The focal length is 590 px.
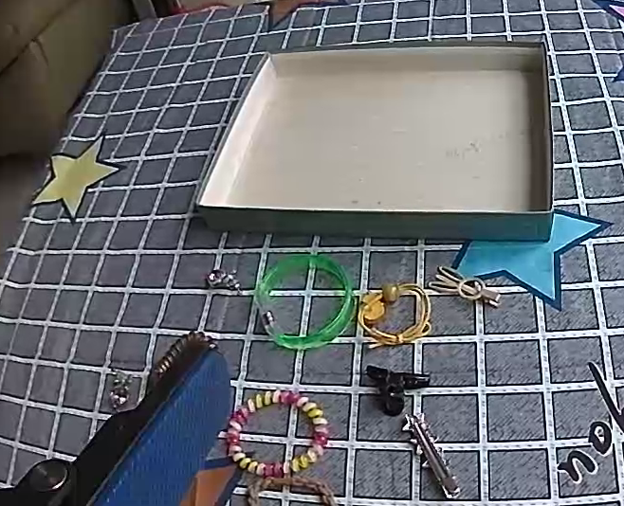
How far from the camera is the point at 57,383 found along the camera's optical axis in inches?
18.65

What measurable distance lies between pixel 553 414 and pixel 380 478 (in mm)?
120

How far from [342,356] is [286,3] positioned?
49.2 centimetres

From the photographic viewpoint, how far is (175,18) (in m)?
0.77

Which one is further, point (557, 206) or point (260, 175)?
point (260, 175)

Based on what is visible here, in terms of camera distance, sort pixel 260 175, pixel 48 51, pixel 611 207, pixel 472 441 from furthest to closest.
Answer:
pixel 48 51, pixel 260 175, pixel 611 207, pixel 472 441

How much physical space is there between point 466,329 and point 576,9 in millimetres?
413

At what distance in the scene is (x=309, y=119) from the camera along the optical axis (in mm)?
563

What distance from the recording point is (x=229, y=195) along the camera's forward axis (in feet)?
1.75

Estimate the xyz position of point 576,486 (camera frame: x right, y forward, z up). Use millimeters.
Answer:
(154, 316, -151)

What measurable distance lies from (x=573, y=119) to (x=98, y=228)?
1.545 feet

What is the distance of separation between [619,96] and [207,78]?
1.496 ft

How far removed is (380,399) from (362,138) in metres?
0.25

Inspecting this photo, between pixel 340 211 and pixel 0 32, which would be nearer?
pixel 340 211

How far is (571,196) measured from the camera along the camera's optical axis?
43.6cm

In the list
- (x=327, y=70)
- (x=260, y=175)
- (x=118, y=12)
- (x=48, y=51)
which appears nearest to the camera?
(x=260, y=175)

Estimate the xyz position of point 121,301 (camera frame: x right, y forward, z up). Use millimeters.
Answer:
(-172, 503, -46)

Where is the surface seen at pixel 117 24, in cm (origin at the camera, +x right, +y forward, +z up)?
(-60.7, 156.4, 63.5)

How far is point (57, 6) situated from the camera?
126.3 centimetres

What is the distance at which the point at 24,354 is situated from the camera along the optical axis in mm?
502

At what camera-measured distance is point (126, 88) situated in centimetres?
69.6

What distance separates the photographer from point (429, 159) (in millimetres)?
493

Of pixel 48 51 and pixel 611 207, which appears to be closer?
pixel 611 207
